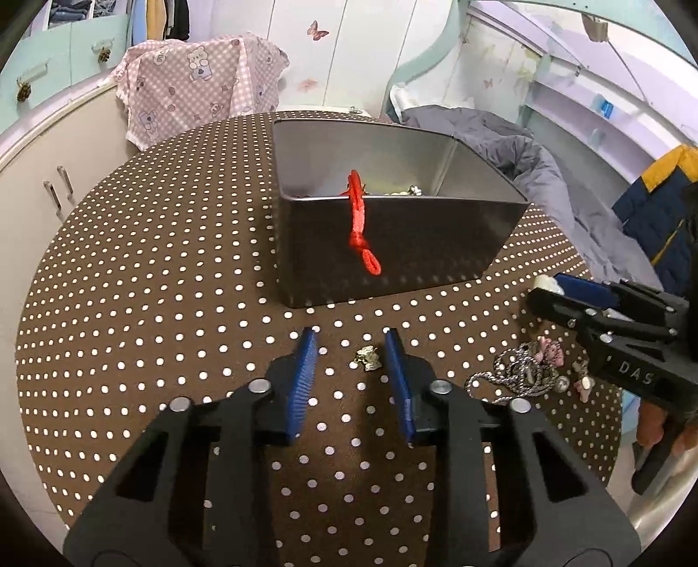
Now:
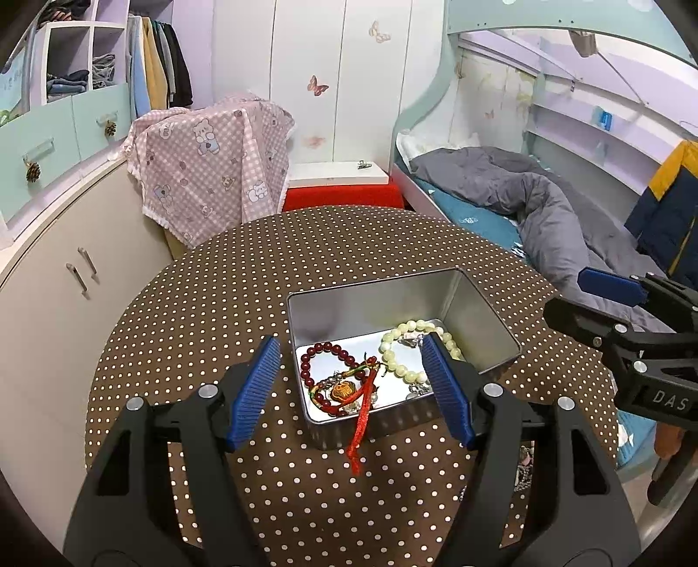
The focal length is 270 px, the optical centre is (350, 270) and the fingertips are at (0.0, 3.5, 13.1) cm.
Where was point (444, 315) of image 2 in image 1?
[436, 192]
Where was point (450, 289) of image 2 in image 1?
[443, 164]
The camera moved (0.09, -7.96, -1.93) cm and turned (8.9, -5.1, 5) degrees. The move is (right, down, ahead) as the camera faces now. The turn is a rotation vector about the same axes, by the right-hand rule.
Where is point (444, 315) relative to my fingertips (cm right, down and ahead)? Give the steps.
In image 1: (436, 192)
Lens distortion: too large to triangulate
Estimated depth ~ 23.8 cm
Right of the camera ~ 8.8 cm
Down from the camera ~ 4.2 cm
Offset = (right, down, depth) - fingertips = (8.8, 4.2, 23.8) - (0.0, 3.5, 13.1) = (8.8, 0.7, 10.7) cm
Would closing now pinch that exact spot? no
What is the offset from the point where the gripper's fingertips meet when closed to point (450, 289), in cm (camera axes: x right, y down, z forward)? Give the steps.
In image 1: (443, 164)
Lens distortion: too large to triangulate
Estimated depth ~ 22.1 cm
Right of the camera ~ 8.7 cm
Down from the camera ~ 1.7 cm
Offset = (right, down, depth) - fingertips = (8.7, 1.7, 22.1) - (0.0, 3.5, 13.1) = (8.7, -1.8, 9.0) cm
Would closing now pinch that exact spot? no
